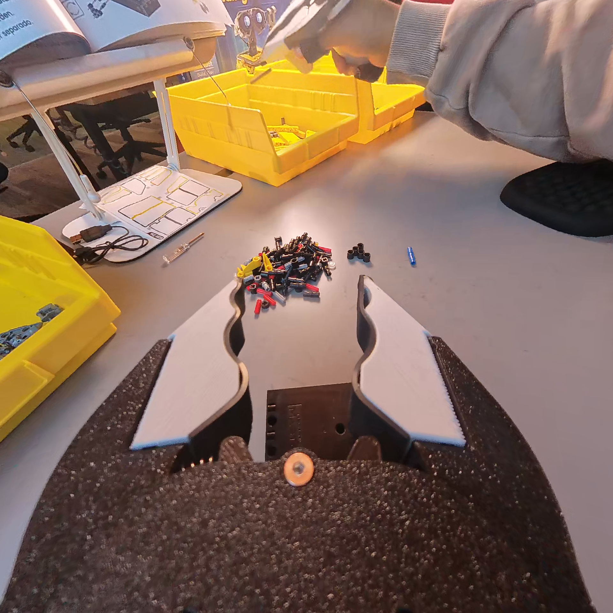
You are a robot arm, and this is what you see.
Query: In this picture, how far from the camera is the blue pin at [411, 256]? [cm]
Result: Estimated at 27.4 cm.
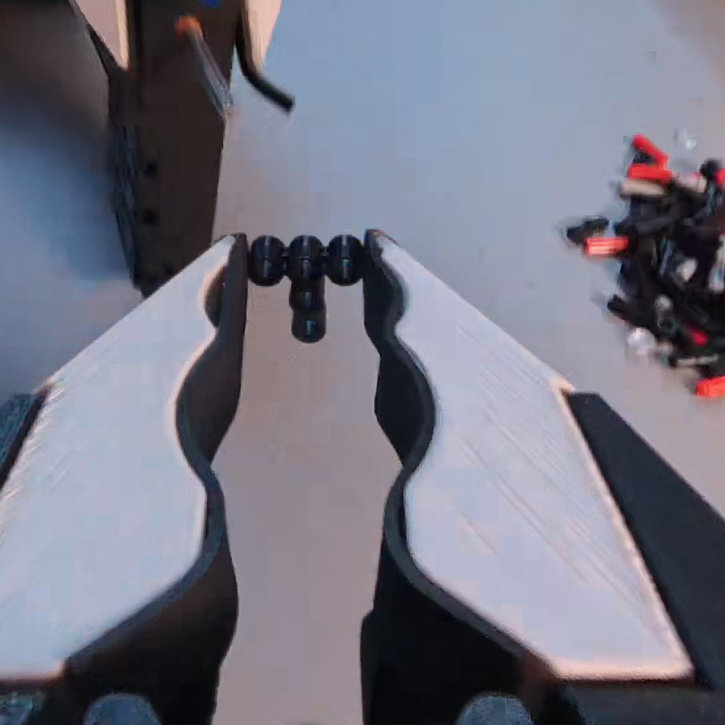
Query: In this picture, how far from the camera is the small black T-shaped connector at [304, 276]? [cm]
Result: Estimated at 14.3 cm.
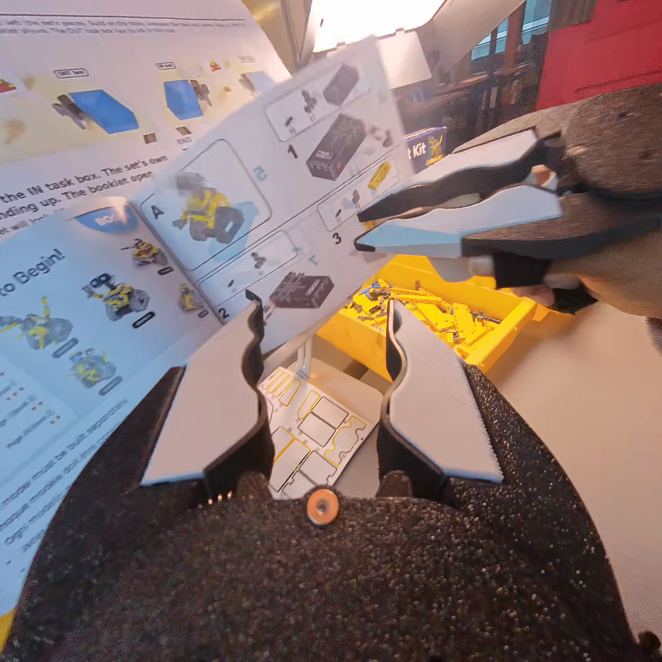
Query: In this picture, how far from the camera is the large printed sheet at [107, 89]? [cm]
Result: Estimated at 17.4 cm.
